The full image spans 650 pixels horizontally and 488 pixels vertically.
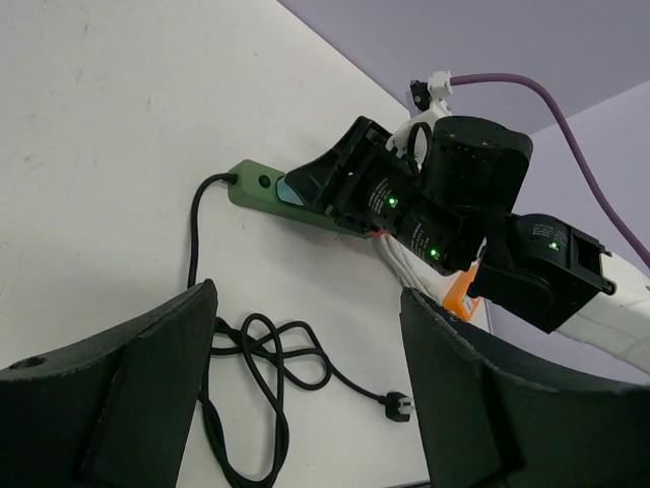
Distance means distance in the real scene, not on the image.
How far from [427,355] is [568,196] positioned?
0.909m

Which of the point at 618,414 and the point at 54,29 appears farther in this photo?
the point at 54,29

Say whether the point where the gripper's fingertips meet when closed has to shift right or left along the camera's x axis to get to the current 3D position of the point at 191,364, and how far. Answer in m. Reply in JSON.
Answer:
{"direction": "left", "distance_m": 0.035}

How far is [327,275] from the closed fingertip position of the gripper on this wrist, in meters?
0.380

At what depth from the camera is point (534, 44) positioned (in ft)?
2.326

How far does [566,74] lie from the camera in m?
0.773

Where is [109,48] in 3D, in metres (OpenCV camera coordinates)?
(-0.219, -0.203, 0.402)

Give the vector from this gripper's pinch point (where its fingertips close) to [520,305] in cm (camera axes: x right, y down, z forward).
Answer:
(15.4, 2.7, 14.8)

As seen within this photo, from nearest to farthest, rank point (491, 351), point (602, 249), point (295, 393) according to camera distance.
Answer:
point (491, 351) < point (602, 249) < point (295, 393)

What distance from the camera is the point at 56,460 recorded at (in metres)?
0.064

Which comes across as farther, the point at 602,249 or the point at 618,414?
the point at 602,249

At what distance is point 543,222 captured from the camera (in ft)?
1.029

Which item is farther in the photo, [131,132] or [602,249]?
[131,132]

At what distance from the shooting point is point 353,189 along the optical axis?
377 millimetres

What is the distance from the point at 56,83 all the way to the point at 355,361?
1.451ft

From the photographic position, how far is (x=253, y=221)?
46.7cm

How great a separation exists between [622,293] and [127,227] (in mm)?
404

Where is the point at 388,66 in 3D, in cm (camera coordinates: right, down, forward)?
(12.4, -34.3, 75.4)

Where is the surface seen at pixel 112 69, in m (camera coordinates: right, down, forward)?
(-0.213, -0.178, 0.397)

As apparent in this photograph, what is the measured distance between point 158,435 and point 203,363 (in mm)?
36

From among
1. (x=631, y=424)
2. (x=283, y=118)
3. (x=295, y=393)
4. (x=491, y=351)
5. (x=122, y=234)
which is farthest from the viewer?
(x=283, y=118)

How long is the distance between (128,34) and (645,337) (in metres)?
0.549

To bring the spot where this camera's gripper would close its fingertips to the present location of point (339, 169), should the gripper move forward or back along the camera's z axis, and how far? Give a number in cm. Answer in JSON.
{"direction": "forward", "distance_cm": 22.7}

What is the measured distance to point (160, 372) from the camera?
3.89 inches

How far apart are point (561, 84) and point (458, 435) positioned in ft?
3.017

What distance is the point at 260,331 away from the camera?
0.428m

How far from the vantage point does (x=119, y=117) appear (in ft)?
1.273
